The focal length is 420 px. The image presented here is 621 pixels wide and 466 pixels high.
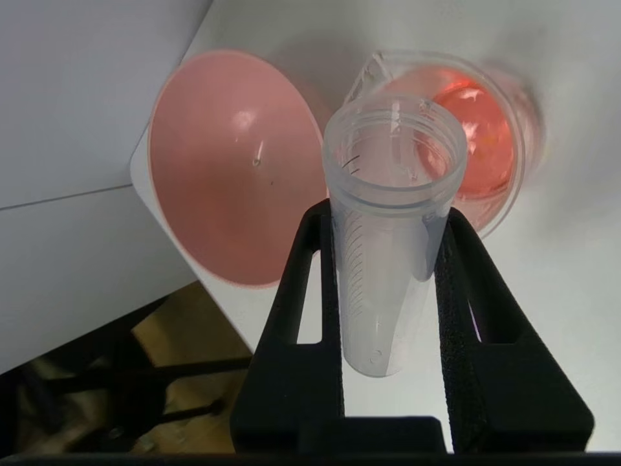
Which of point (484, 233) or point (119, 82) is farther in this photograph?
point (119, 82)

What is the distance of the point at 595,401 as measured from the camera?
25.1 cm

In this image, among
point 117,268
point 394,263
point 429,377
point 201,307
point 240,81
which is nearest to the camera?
point 394,263

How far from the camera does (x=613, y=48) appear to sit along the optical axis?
200 millimetres

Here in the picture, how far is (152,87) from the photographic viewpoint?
0.367 metres

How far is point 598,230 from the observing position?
22.6 cm

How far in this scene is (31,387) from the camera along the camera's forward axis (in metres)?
0.893

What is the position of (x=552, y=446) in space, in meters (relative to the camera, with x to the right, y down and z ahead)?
(0.038, 0.033, 0.062)

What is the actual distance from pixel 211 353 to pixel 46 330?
1.272 meters

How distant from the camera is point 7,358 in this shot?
1.994ft

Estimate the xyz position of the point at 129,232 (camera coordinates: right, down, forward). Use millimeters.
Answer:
(-228, -1, 549)

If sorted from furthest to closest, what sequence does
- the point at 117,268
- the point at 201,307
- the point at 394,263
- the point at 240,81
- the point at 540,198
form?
the point at 201,307
the point at 117,268
the point at 240,81
the point at 540,198
the point at 394,263

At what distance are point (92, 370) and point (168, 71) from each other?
0.881 m

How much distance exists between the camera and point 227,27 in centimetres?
32.8

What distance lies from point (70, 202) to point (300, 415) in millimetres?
422

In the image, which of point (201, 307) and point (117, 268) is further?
point (201, 307)

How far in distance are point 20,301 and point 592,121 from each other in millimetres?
587

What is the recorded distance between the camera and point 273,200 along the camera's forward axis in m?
0.335

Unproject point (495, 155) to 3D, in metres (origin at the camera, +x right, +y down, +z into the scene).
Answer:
(0.113, -0.048, 0.245)

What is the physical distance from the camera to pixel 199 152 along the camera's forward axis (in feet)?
1.048

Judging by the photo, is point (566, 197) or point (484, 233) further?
point (484, 233)

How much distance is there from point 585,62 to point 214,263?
0.260 m

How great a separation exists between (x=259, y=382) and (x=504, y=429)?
4.1cm
